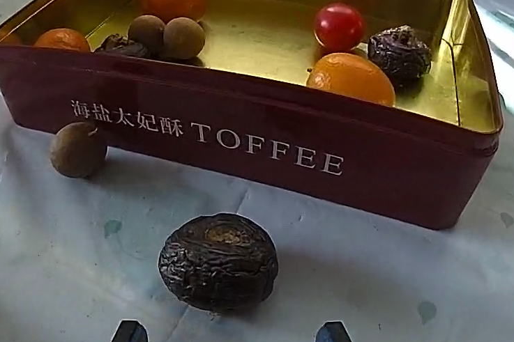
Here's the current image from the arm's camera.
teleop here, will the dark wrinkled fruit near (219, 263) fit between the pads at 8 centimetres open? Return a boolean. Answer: True
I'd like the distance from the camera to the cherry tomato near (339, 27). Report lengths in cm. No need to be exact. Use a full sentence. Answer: In camera coordinates, the cherry tomato near (339, 27) has a depth of 22 centimetres.
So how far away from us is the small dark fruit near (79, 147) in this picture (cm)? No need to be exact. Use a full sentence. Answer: The range from the camera to the small dark fruit near (79, 147) is 17 centimetres.
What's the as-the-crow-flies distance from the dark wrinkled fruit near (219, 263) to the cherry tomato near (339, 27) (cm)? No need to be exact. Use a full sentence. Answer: As the crow flies, the dark wrinkled fruit near (219, 263) to the cherry tomato near (339, 27) is 17 centimetres.
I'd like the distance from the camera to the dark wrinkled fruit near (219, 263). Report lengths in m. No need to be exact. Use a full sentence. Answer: In this image, the depth of the dark wrinkled fruit near (219, 263) is roughly 0.13 metres.
